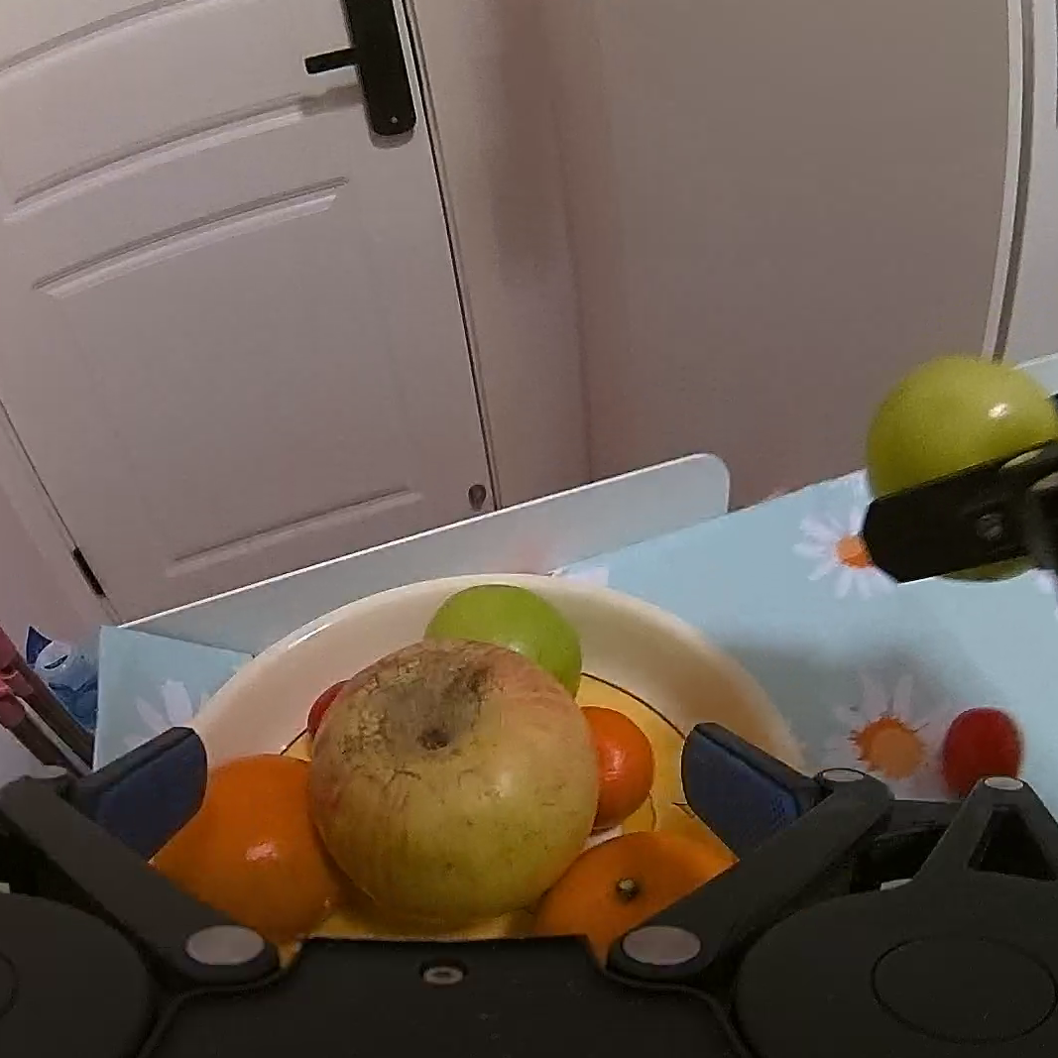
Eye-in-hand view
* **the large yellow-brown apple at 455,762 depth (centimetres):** 15.7
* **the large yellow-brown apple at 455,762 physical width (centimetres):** 6.7
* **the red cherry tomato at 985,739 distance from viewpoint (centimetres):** 18.7
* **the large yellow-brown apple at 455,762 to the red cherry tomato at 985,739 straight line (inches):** 6.9
